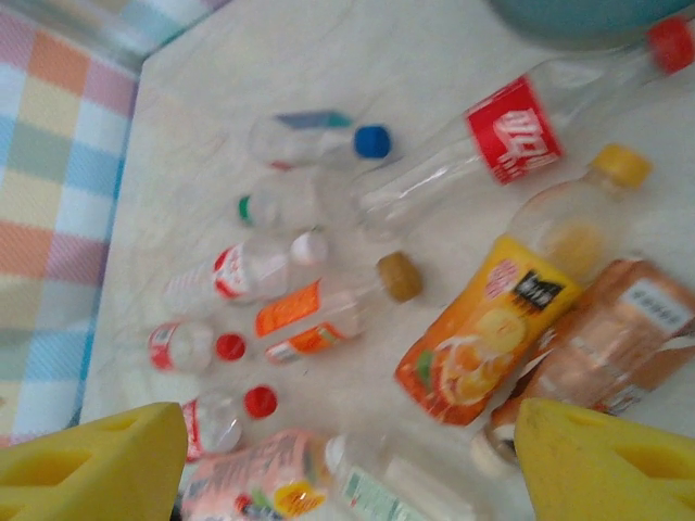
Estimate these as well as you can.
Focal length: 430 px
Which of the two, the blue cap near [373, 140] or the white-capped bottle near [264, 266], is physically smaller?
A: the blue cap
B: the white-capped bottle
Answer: A
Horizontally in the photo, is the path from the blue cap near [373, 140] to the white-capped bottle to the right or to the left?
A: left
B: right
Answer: A
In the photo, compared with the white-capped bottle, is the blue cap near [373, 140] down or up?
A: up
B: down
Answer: A
